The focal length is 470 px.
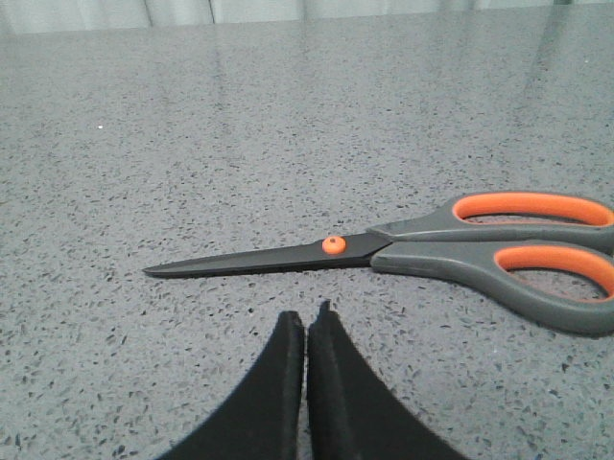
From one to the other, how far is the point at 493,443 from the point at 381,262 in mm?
77

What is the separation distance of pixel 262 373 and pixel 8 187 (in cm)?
24.9

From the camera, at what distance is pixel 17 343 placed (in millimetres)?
174

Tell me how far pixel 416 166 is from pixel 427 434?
211 millimetres

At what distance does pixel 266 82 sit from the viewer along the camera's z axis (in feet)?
1.295

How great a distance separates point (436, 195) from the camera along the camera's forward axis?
240mm

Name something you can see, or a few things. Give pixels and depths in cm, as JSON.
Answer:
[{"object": "scissors", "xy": [422, 251], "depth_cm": 19.5}]

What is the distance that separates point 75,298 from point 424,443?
0.168 m

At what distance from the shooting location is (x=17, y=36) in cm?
56.4

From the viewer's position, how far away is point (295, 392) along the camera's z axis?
0.257 ft

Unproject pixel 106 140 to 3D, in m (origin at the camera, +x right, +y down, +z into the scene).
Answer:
(-0.132, -0.047, 0.313)

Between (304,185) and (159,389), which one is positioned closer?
(159,389)

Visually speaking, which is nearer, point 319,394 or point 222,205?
point 319,394

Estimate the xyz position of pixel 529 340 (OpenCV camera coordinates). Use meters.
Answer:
(0.076, 0.045, 0.164)

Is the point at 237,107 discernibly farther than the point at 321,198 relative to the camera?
Yes

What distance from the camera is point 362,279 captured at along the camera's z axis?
7.64 inches

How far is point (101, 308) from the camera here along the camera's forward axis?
187 millimetres

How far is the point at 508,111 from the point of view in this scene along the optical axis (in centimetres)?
31.8
